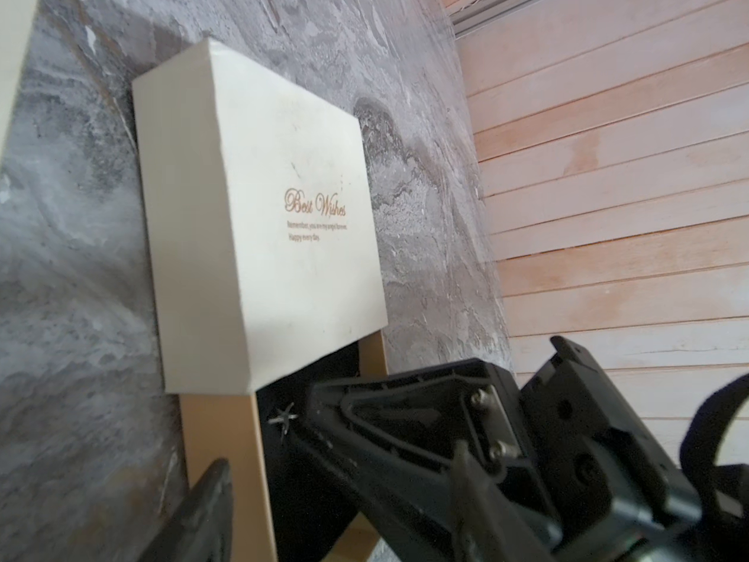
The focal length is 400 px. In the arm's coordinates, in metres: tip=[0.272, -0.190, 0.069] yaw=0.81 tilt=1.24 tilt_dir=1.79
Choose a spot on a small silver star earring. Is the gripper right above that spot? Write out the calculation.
Small silver star earring: pixel (283, 418)
Going straight down, the gripper lands at: (266, 466)
Gap right in the image ≈ 0.020 m
Gap up in the image ≈ 0.012 m
Image right, in the arm's axes = (cos(yaw), sin(yaw)) = (cos(0.81), sin(0.81)) = (0.689, 0.724)
Image up, in the arm's axes = (-sin(yaw), cos(yaw)) = (-0.724, 0.689)
Move = gap right × image right + gap up × image up = 0.020 × (0.689, 0.724) + 0.012 × (-0.724, 0.689) = (0.005, 0.023) m
Target = tip + move = (0.272, -0.190) + (0.005, 0.023) = (0.277, -0.167) m
Distance to move = √(0.005² + 0.023²) = 0.024 m
Lined up (within 0.02 m)? 0.024 ≥ 0.02, so no
